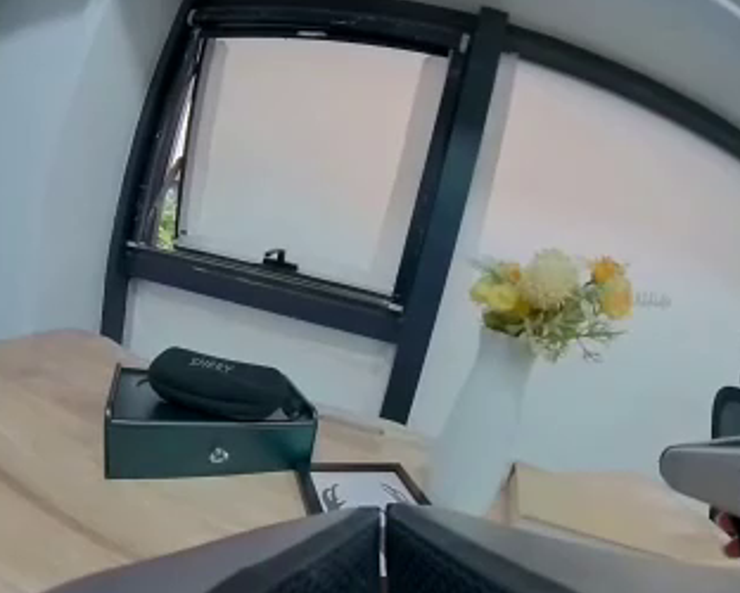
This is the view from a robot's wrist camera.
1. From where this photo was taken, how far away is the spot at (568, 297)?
310 millimetres.
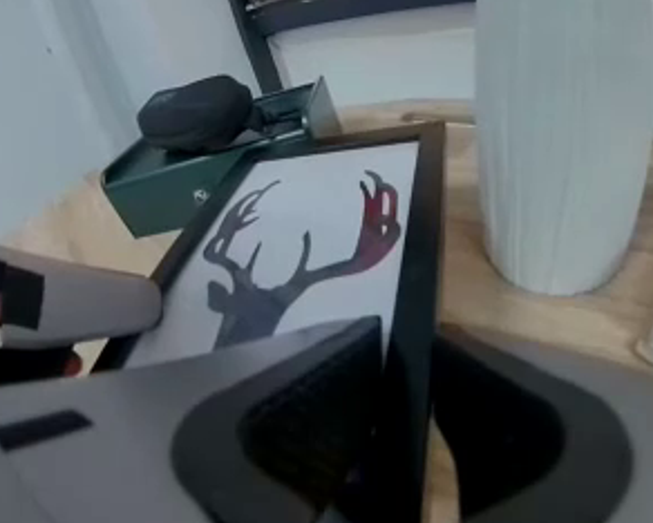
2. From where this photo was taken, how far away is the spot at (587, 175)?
109 millimetres.
